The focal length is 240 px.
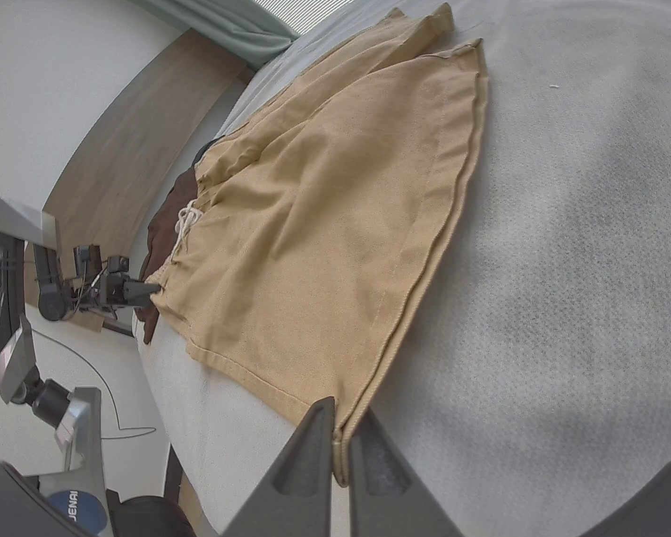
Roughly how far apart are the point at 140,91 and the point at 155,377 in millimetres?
1180

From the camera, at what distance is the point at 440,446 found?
0.07 meters

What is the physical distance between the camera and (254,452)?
12.6cm

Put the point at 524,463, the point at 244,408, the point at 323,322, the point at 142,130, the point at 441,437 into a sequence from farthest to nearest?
the point at 142,130 → the point at 244,408 → the point at 323,322 → the point at 441,437 → the point at 524,463

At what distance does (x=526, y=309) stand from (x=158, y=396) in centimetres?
44.7

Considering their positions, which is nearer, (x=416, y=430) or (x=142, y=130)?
(x=416, y=430)

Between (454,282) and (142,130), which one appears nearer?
(454,282)

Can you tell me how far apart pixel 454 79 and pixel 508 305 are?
0.13 m

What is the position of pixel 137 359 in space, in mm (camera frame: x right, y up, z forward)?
(-837, -380, 818)

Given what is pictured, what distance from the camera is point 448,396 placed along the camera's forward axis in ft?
0.24

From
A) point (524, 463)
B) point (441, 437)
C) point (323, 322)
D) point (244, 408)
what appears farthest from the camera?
point (244, 408)

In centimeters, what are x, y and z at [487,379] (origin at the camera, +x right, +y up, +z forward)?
(5.0, -3.6, 6.8)

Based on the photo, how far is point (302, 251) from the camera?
0.15m

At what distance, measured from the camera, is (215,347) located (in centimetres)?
16.9

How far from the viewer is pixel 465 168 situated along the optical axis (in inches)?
3.80

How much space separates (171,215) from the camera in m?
0.48

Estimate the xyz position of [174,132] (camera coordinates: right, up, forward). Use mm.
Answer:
(-708, 599, 872)

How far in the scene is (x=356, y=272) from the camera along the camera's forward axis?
0.12 metres

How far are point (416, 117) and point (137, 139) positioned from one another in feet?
3.82

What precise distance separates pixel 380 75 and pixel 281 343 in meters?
0.19

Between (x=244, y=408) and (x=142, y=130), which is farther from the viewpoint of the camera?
(x=142, y=130)

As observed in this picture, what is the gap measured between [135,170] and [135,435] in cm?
114.5

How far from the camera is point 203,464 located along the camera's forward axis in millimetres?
158
